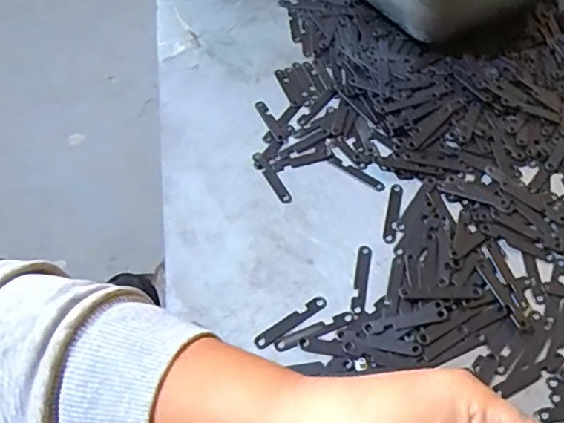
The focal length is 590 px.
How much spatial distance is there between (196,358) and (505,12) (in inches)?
14.96

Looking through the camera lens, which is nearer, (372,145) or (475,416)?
(475,416)

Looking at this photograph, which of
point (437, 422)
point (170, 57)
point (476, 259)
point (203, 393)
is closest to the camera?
point (437, 422)

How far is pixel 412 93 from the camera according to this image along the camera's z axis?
0.48 metres

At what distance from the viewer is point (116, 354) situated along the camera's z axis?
28.7 cm

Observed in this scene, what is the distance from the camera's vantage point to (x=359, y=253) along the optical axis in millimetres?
393

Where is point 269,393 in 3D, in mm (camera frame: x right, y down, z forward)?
(-6, 82, 266)

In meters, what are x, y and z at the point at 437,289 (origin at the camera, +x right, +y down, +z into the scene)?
(0.099, 0.050, 0.370)

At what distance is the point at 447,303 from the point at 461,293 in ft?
0.04

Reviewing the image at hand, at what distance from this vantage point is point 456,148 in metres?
0.44

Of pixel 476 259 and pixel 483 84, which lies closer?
pixel 476 259

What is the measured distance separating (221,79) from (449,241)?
0.25m

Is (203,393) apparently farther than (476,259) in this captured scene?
No

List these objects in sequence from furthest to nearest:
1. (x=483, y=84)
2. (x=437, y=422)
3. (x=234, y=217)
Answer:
1. (x=483, y=84)
2. (x=234, y=217)
3. (x=437, y=422)

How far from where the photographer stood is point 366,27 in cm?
53.5

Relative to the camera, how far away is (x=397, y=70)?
0.49 metres

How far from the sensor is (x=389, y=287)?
1.227ft

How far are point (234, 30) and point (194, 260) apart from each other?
256 mm

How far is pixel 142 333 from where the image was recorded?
29.6 cm

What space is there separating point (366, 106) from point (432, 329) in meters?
0.20

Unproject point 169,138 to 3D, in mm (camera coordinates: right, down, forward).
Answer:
(-88, -57, 471)

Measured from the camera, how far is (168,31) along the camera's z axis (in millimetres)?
554

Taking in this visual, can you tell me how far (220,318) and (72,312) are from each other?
100mm
